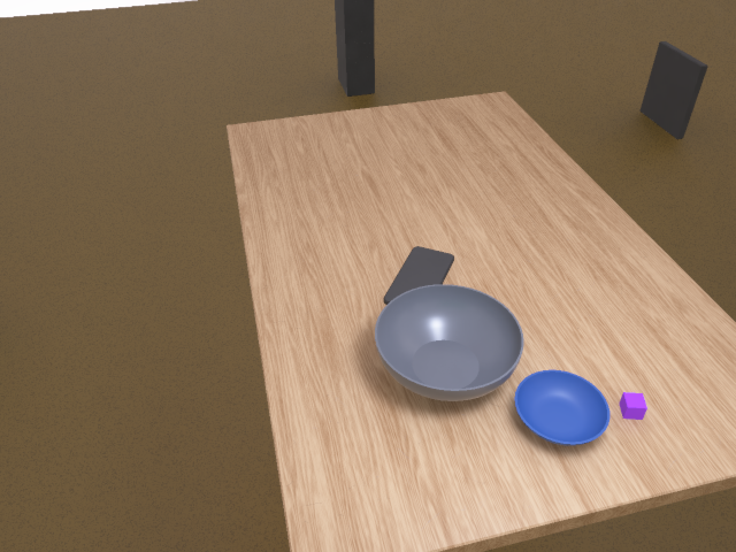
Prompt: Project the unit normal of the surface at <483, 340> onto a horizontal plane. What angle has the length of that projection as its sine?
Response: Roughly 35°.

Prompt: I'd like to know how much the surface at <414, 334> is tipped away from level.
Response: Roughly 34°.

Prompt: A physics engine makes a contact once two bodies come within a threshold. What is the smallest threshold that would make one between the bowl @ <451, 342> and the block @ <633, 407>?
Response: Roughly 132mm.

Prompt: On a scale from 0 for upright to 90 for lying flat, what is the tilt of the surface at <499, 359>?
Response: Roughly 50°.

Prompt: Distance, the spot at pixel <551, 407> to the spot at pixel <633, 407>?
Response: Roughly 95mm.

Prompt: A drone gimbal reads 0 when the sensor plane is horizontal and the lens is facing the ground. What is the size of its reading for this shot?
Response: Roughly 50°.

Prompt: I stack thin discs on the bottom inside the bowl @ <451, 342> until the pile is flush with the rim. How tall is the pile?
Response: Roughly 60mm.

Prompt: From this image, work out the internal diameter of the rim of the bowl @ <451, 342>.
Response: Roughly 184mm.

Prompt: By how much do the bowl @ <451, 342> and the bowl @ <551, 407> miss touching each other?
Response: Roughly 16mm.

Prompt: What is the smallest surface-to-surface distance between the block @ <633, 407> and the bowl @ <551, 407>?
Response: Roughly 25mm.

